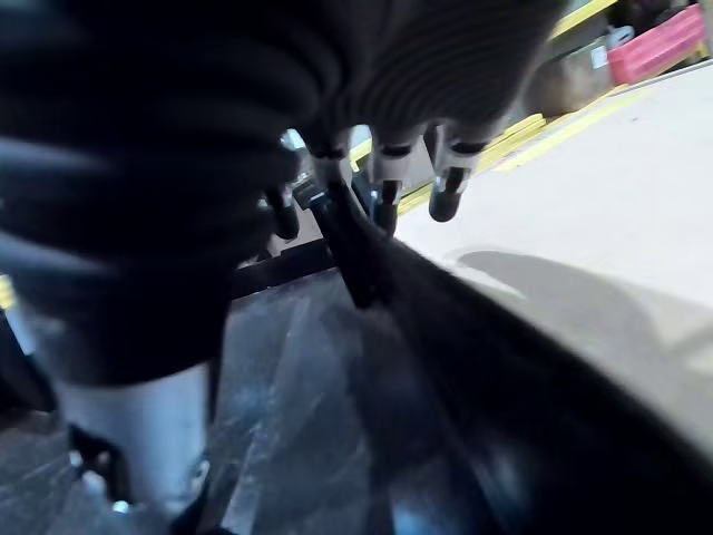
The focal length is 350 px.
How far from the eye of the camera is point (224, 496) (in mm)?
128

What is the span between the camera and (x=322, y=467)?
12.1cm

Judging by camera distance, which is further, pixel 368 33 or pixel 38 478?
pixel 38 478

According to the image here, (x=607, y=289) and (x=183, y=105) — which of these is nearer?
(x=183, y=105)

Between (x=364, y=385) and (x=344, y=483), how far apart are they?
0.046 metres

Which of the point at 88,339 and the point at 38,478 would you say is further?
the point at 38,478

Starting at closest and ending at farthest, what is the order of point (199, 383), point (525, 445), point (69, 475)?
1. point (525, 445)
2. point (199, 383)
3. point (69, 475)

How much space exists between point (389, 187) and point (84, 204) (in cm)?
11.1

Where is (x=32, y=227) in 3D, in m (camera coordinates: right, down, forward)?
(-0.059, -0.011, 0.067)

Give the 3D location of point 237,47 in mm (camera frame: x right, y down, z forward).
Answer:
(-18, -43, 63)

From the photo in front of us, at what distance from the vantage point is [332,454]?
124 mm

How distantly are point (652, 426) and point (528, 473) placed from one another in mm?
23

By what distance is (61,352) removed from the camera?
0.281 ft

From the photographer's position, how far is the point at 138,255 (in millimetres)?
75

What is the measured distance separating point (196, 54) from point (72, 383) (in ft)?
0.269

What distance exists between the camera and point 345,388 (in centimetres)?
15.3

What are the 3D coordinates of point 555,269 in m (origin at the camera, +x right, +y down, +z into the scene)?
(0.078, -0.006, 0.128)

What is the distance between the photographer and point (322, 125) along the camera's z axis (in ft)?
0.357

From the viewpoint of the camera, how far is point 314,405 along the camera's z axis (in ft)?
0.492

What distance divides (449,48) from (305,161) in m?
0.091

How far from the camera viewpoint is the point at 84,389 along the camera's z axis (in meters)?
0.088

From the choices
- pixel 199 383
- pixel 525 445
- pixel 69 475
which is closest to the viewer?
pixel 525 445

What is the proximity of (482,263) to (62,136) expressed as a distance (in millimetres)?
138
